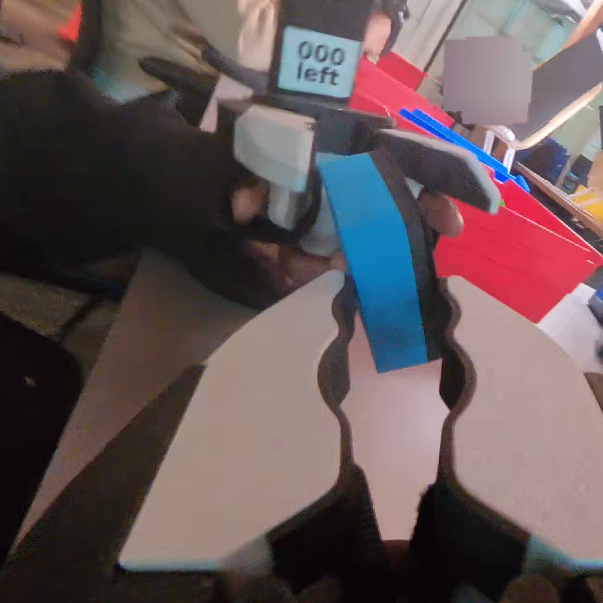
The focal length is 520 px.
**Question:** Of pixel (39, 418) and pixel (282, 278), which is a longer way from the camera?
**Answer:** pixel (282, 278)

**Question:** Of pixel (113, 405) and pixel (208, 587), which is a longer way from the camera?
**Answer:** pixel (113, 405)

**Question:** Of pixel (25, 504) and pixel (17, 571), which is a longer way from the camera?
**Answer:** pixel (25, 504)

**Question:** From the camera, how far is pixel (136, 483)?
**Answer:** 0.078 metres

